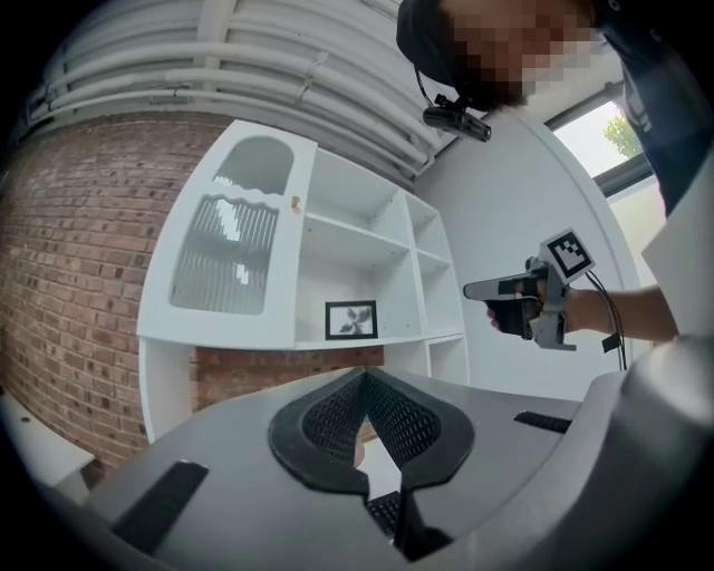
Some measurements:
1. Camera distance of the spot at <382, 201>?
77.2 cm.
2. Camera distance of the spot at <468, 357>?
63.4 cm.
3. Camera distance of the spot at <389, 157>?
111.4 cm.
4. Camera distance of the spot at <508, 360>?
71.2 cm.
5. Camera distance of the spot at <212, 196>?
27.9 cm.
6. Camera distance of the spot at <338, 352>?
67.2 cm.
